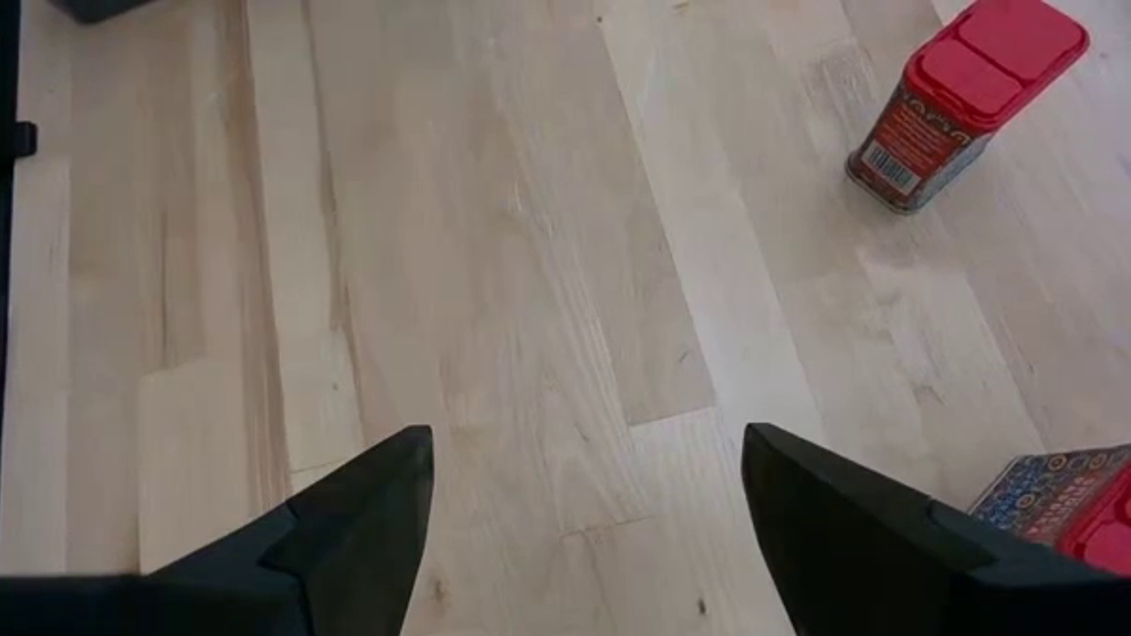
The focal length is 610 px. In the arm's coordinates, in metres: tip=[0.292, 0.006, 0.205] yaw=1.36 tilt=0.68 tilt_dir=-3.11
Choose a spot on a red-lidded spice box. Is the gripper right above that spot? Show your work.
Red-lidded spice box: at (1011, 44)
Where the gripper would land: (626, 498)
Error right in the picture ~ 0.173 m
Error up in the picture ~ 0.181 m
Picture right, in the arm's axes = (cos(yaw), sin(yaw)) = (cos(1.36), sin(1.36)) = (0.209, 0.978)
Picture up, in the arm's axes = (-sin(yaw), cos(yaw)) = (-0.978, 0.209)
Move = error right * picture right + error up * picture up = 0.173 * (0.209, 0.978) + 0.181 * (-0.978, 0.209) = (-0.141, 0.207) m
New position = tip + move = (0.292, 0.006) + (-0.141, 0.207) = (0.151, 0.213) m
Distance to move = sqrt((-0.141)**2 + 0.207**2) = 0.250 m
Lined up (within 0.02 m)? 0.250 >= 0.02, so no
